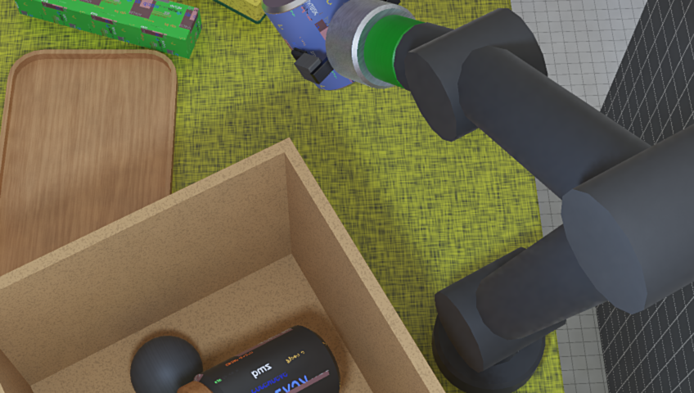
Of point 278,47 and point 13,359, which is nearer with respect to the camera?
point 13,359

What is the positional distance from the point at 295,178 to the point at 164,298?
0.20 meters

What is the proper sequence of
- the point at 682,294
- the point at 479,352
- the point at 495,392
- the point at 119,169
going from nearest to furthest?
1. the point at 479,352
2. the point at 495,392
3. the point at 119,169
4. the point at 682,294

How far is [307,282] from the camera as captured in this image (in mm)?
1144

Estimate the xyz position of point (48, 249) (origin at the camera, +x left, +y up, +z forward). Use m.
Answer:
(0.297, -0.053, 1.155)

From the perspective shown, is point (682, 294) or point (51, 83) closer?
point (51, 83)

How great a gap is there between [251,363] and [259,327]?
168 millimetres

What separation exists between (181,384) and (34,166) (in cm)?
30.6

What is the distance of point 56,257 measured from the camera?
3.010 ft

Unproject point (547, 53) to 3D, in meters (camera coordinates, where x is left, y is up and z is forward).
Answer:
(-0.399, 0.283, 2.299)

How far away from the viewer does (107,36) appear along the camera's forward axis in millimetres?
1265

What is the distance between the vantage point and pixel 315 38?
1086mm

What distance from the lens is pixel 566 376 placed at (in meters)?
2.01

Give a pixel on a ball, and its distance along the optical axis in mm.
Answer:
(164, 365), 1037 mm

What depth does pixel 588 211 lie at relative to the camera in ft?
2.15

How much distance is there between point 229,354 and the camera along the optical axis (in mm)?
1111

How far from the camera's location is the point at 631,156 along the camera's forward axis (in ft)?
2.25

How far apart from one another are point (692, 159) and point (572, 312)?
0.22 metres
